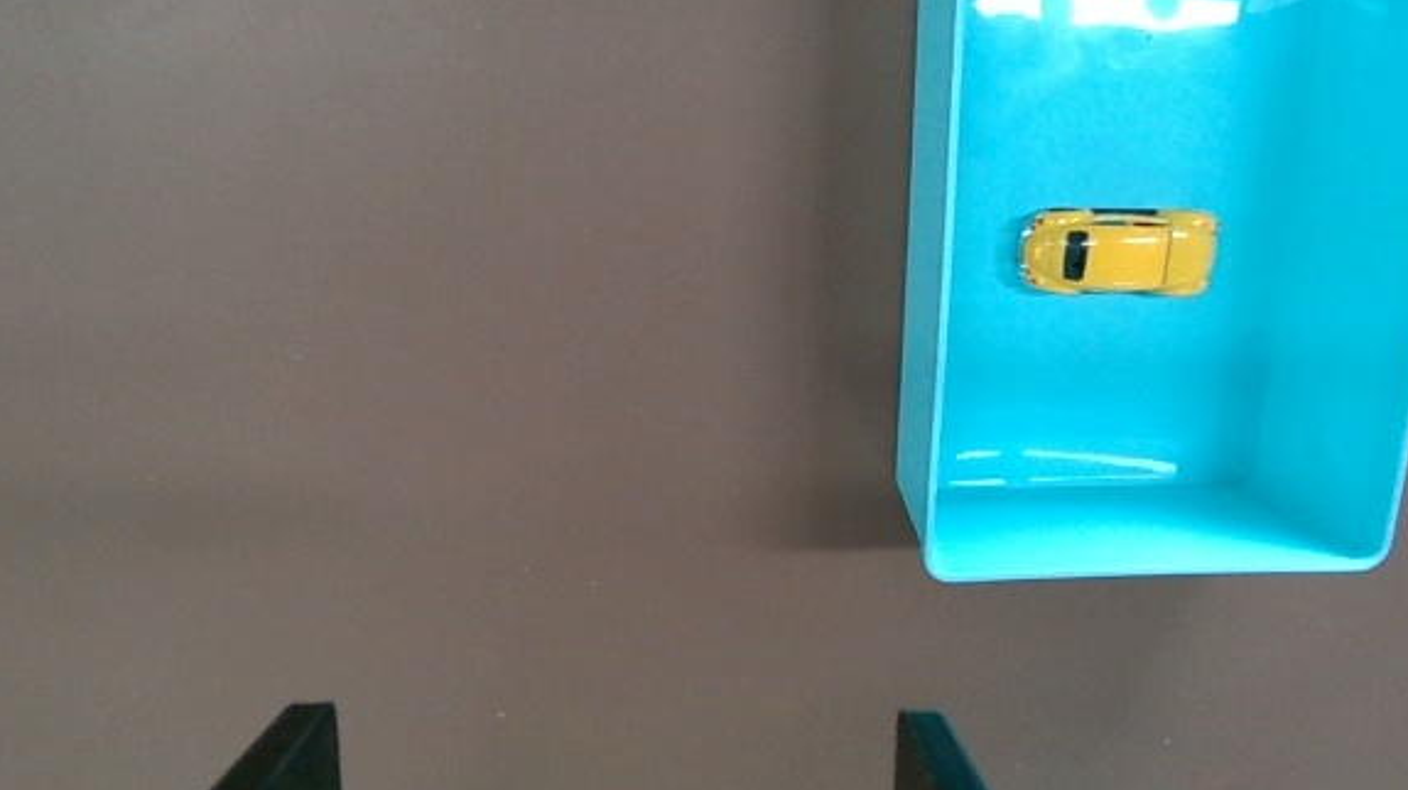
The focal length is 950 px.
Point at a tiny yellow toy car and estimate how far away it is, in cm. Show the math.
Pixel: (1082, 249)
Opposite edges: (1024, 252), (1215, 252)
Span in the image = 1215 - 1024 = 191 px
Actual span ≈ 10.0 cm
Distance from the camera = focal length · actual span / span in the image = 950 · 10.0 / 191 = 49.7 cm
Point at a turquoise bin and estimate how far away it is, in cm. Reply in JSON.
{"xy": [1235, 50], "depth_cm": 50.8}
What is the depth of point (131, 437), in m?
0.547
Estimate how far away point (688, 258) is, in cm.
53.0
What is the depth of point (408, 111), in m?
0.506
